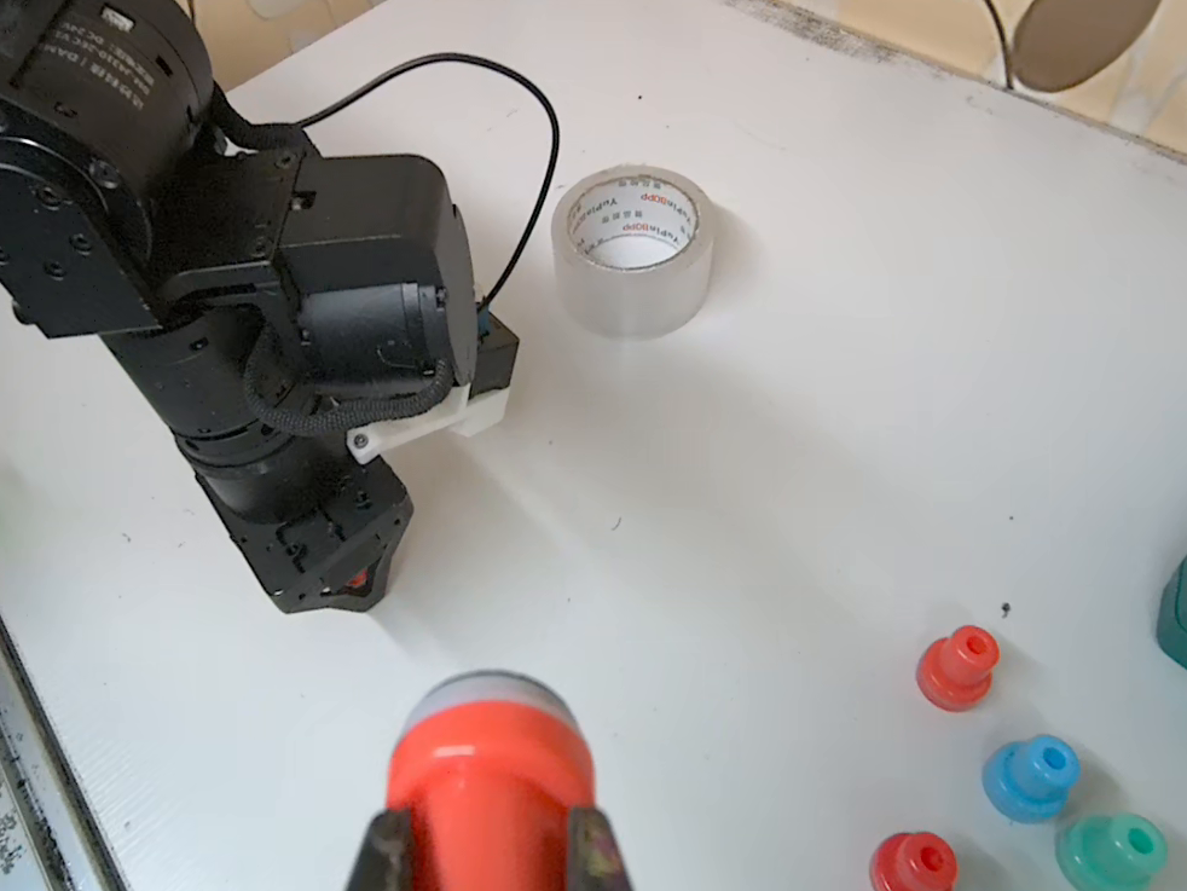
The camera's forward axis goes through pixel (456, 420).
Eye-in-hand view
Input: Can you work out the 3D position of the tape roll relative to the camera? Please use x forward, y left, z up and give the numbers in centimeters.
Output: (53.4, -9.6, 11.0)
